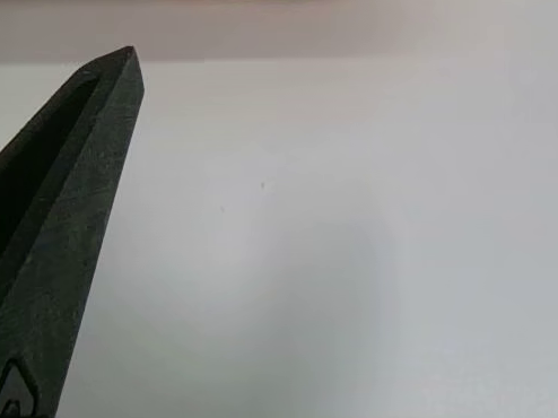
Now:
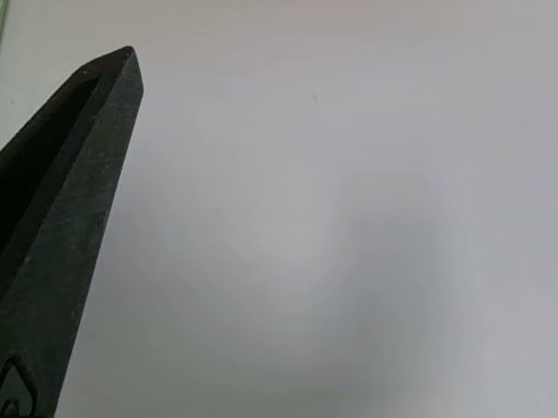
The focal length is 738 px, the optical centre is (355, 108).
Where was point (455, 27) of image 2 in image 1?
[399, 118]
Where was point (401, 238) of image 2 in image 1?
[342, 329]
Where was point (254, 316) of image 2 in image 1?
[198, 409]
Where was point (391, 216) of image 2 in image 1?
[333, 307]
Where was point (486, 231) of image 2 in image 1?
[423, 322]
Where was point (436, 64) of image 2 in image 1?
[379, 155]
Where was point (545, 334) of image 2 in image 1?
out of view
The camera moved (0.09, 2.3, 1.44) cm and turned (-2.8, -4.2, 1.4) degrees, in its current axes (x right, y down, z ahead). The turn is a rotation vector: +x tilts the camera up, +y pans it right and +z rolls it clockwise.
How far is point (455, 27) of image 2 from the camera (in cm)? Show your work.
In image 1: (399, 118)
Lens distortion: small
Corrected for the turn = (399, 118) rotated by (2.8, 4.2, -1.4) degrees = (453, 80)
Disparity in y = 80 - 27 = 53 px
Pixels from centre = 80 - 108 = -28 px
Depth = (focal length × move down - pixels from centre × move ahead) / disparity = (738 × 2.3 - (-28) × 1.44) / 53 = (1697.4 - (-40.32)) / 53 = 1737.72 / 53 = 32.8 cm
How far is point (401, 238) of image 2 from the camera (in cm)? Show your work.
In image 1: (342, 329)
Lens distortion: small
Corrected for the turn = (342, 329) rotated by (2.8, 4.2, -1.4) degrees = (401, 290)
Disparity in y = 290 - 238 = 52 px
Pixels from centre = 290 - 108 = 182 px
Depth = (focal length × move down - pixels from centre × move ahead) / disparity = (738 × 2.3 - 182 × 1.44) / 52 = (1697.4 - 262.08) / 52 = 1435.32 / 52 = 27.6 cm
